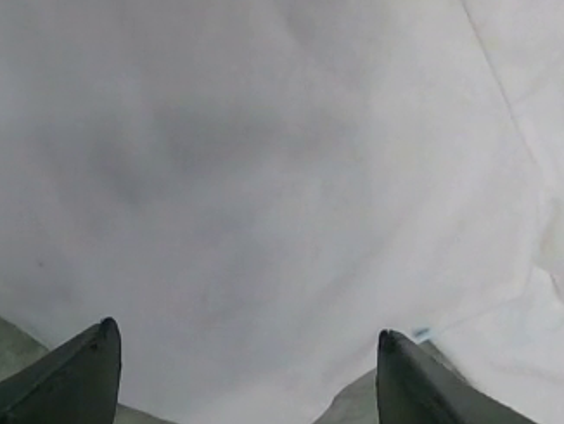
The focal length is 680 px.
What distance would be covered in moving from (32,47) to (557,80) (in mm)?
200

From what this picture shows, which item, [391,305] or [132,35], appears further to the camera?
[391,305]

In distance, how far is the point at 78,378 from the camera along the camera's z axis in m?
0.117

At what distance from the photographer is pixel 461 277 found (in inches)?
11.51

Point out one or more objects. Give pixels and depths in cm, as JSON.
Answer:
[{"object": "white t-shirt", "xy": [243, 102], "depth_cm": 22.4}]

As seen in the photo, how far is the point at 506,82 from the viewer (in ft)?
0.882

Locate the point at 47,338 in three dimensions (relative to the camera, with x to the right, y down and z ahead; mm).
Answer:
(-74, 40, 211)

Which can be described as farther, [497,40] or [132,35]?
[497,40]

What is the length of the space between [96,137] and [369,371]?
147 mm

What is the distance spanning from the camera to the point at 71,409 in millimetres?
113

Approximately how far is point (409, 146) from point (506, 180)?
5.5 cm

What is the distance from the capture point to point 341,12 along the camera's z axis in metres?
0.230

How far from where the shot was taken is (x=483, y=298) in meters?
0.302

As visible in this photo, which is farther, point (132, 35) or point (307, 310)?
point (307, 310)

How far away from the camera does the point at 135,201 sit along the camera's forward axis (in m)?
0.217

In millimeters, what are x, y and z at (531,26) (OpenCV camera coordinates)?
(95, -70, 264)

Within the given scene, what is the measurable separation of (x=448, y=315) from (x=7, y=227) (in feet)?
0.610

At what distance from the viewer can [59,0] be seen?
0.626 ft
